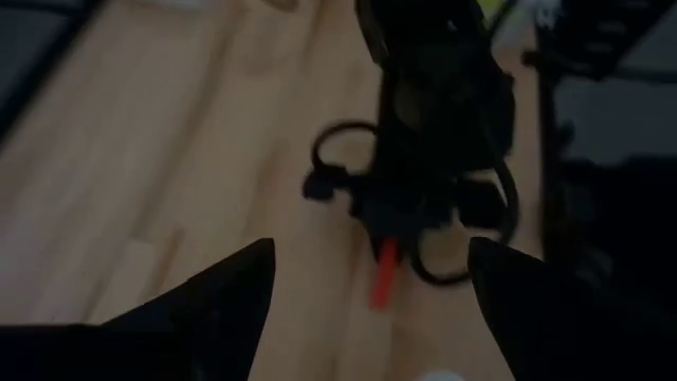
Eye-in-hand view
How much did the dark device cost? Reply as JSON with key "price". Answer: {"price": "can't tell from the photo"}
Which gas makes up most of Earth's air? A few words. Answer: Nitrogen, about 78 percent
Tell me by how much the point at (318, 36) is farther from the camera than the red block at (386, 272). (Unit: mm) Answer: That's about 168 millimeters.
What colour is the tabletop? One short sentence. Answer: The tabletop is light brown.
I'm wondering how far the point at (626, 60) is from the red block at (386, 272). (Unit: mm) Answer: approx 502 millimeters
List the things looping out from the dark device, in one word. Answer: Cables
